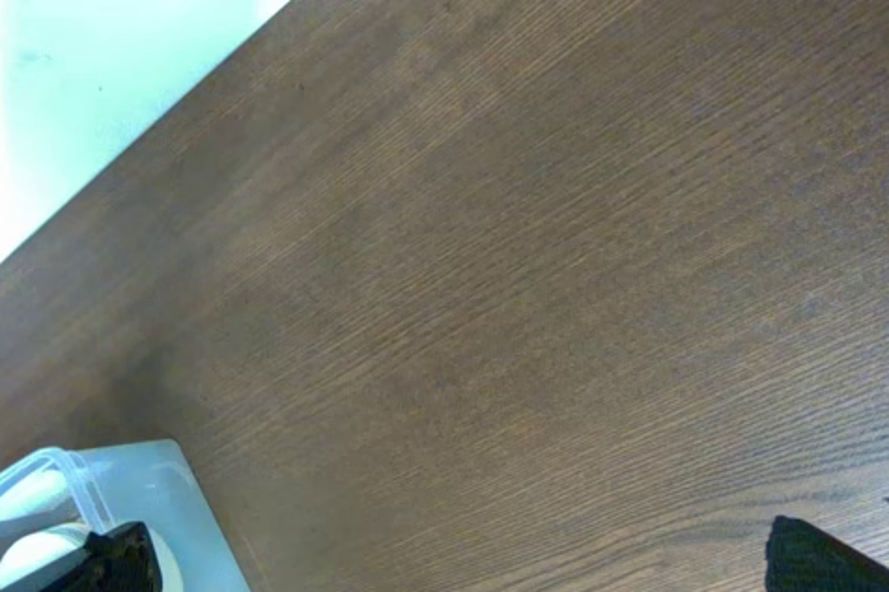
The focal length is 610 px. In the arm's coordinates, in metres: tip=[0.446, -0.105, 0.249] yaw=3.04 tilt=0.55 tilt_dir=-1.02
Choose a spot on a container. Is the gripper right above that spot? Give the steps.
Container: pixel (99, 488)
Going straight down, the gripper lands at: (612, 397)
Gap right in the image ≈ -0.291 m
Gap up in the image ≈ -0.060 m
Image right, in the arm's axes = (cos(yaw), sin(yaw)) = (cos(3.04), sin(3.04)) = (-0.995, 0.101)
Image up, in the arm's axes = (-sin(yaw), cos(yaw)) = (-0.101, -0.995)
Move = gap right · image right + gap up · image up = -0.291 · (-0.995, 0.101) + (-0.060) · (-0.101, -0.995) = (0.296, 0.030) m
Goal = tip + move = (0.446, -0.105) + (0.296, 0.030) = (0.742, -0.075) m
Distance to move = √(0.296² + 0.030²) = 0.298 m
Lined up (within 0.02 m)? 0.298 ≥ 0.02, so no
